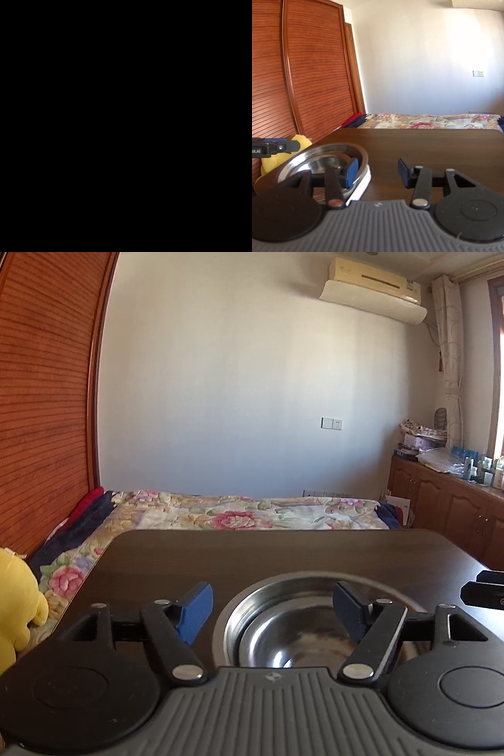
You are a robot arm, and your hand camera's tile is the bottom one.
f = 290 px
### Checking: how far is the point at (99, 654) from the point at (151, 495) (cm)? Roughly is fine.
145

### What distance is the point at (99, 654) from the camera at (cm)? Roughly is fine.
6

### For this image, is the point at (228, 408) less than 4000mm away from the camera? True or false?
true

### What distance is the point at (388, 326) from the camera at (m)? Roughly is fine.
1.89

